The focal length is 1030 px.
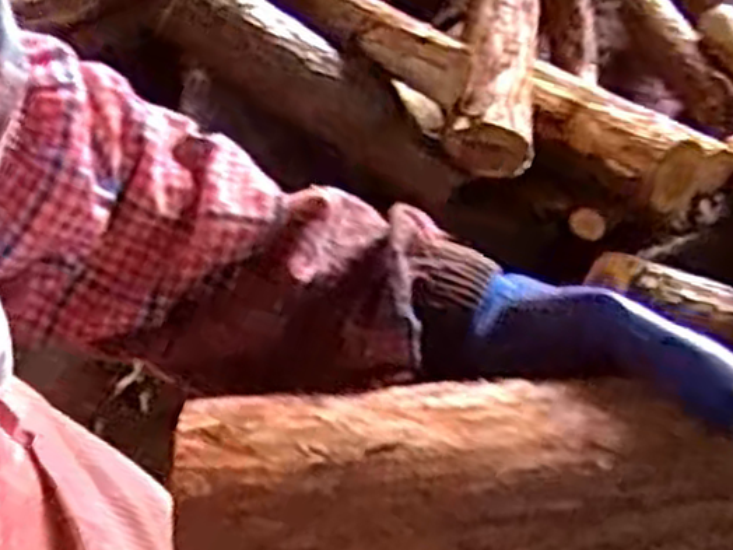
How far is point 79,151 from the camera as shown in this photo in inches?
14.55

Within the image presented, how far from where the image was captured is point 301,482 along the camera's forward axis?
35.4 cm

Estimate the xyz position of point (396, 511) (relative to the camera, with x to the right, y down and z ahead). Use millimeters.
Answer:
(10, 80, 351)

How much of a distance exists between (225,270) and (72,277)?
0.062 metres

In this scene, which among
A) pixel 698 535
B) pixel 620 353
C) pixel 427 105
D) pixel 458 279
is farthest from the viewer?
pixel 427 105

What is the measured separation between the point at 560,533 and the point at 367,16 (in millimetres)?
1304

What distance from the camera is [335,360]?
0.408 meters

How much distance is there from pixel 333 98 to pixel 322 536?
1294mm

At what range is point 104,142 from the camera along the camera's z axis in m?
0.391

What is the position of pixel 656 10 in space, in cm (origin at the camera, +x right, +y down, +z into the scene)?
(53.0, -48.6, 193.0)

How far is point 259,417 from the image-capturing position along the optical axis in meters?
0.373

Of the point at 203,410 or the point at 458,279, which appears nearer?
the point at 203,410

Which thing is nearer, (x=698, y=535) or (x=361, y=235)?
(x=698, y=535)

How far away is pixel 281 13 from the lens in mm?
1568

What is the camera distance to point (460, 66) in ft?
4.877

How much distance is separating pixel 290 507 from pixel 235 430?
3.5 centimetres

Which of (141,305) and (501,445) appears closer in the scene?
(501,445)

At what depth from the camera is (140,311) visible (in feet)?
1.345

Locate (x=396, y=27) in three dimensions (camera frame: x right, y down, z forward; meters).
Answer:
(0.043, -0.369, 1.534)

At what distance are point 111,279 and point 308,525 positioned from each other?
13.2 cm

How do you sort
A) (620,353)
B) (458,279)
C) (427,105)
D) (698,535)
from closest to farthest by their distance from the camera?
(698,535) → (620,353) → (458,279) → (427,105)

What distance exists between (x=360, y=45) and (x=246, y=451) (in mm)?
1264

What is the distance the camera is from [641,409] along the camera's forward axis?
1.215 feet
